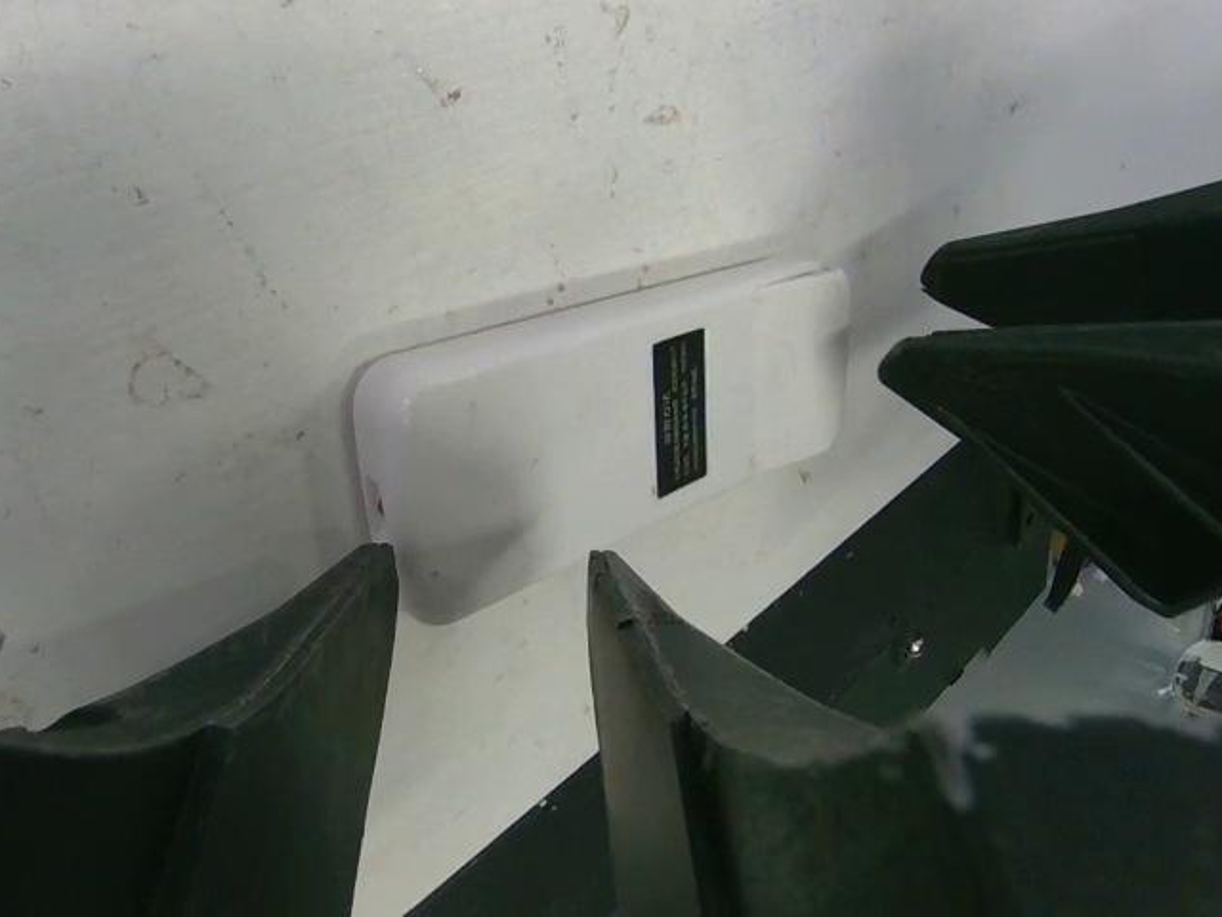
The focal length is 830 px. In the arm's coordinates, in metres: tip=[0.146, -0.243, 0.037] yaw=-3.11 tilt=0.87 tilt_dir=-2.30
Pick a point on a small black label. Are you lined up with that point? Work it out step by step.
Small black label: at (676, 354)
Where the gripper would land, going straight down: (450, 541)
Gap right in the picture ~ 0.059 m
Gap up in the picture ~ 0.031 m
Picture right, in the arm's axes = (cos(yaw), sin(yaw)) = (cos(-3.11), sin(-3.11)) = (-1.000, -0.032)
Picture up, in the arm's axes = (-sin(yaw), cos(yaw)) = (0.032, -1.000)
Move = gap right * picture right + gap up * picture up = 0.059 * (-1.000, -0.032) + 0.031 * (0.032, -1.000) = (-0.058, -0.033) m
New position = tip + move = (0.146, -0.243) + (-0.058, -0.033) = (0.088, -0.276) m
Distance to move = sqrt((-0.058)**2 + (-0.033)**2) = 0.067 m
Lined up (within 0.02 m)? 0.067 >= 0.02, so no
